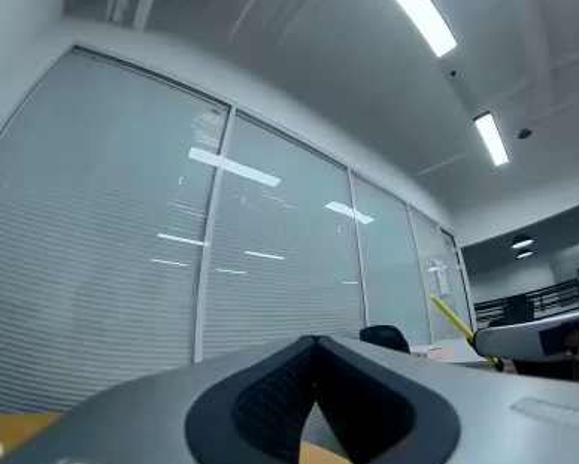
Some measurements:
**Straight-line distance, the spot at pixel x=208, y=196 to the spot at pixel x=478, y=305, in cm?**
464.9

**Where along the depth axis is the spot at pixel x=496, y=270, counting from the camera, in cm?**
328.0

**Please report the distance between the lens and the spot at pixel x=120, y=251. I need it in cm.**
75.4

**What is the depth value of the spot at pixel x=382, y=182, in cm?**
213.8

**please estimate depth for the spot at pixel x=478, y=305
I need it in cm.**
321.0

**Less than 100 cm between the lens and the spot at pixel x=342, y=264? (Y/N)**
N

